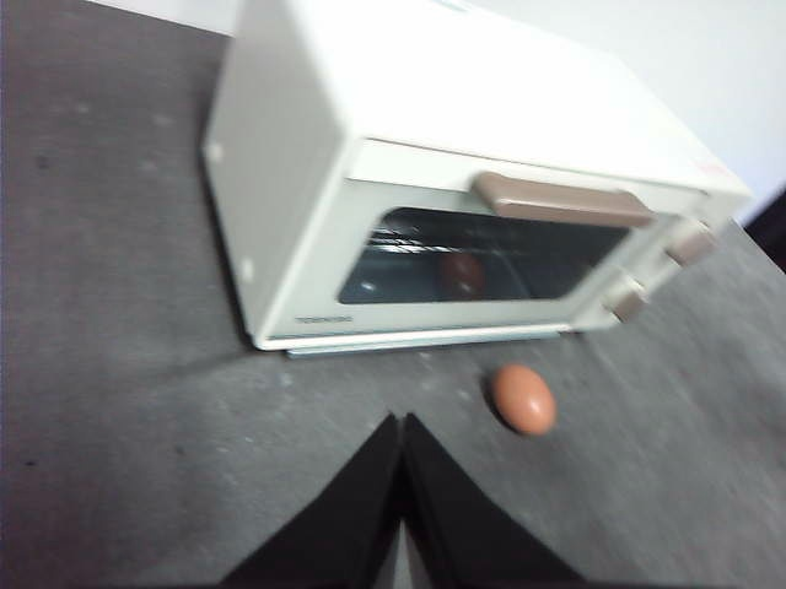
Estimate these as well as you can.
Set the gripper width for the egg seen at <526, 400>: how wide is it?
4.6 cm

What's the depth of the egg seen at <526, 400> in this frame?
44.5 cm

